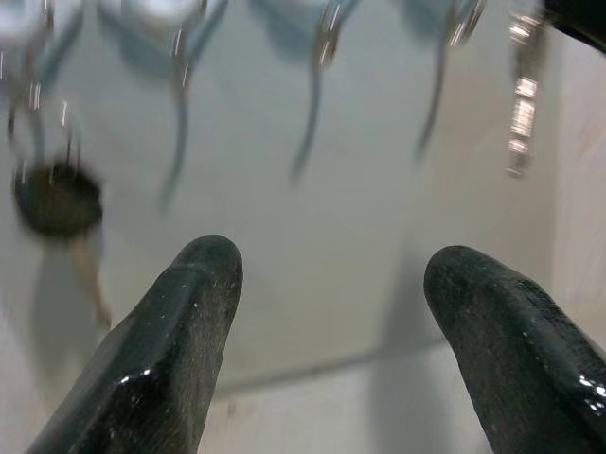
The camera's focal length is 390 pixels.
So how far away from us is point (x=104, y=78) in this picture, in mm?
166 millimeters
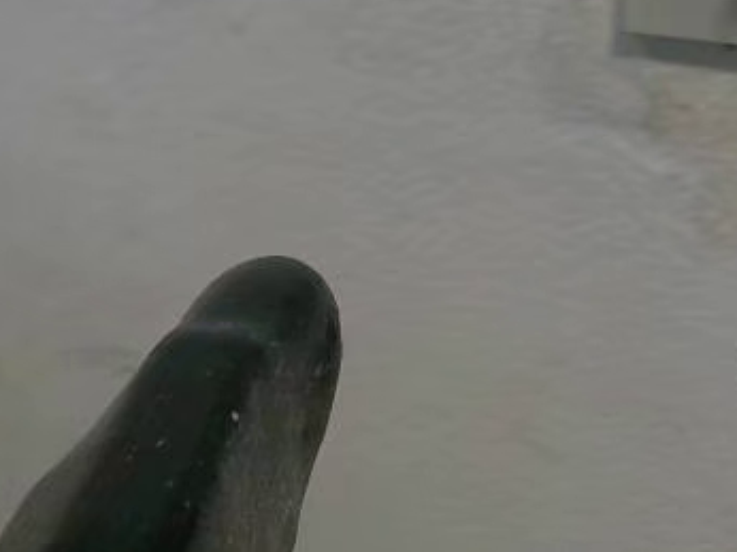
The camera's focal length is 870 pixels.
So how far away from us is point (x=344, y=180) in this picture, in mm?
280 millimeters
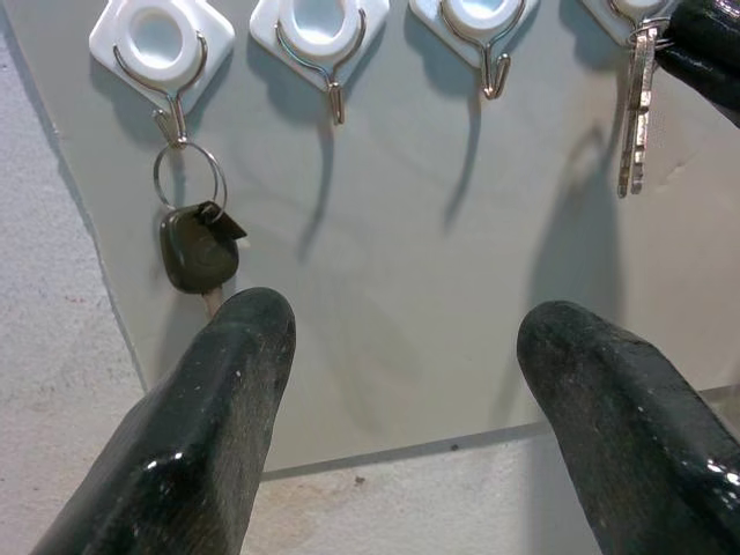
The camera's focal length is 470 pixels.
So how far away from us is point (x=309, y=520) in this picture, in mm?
262 millimeters
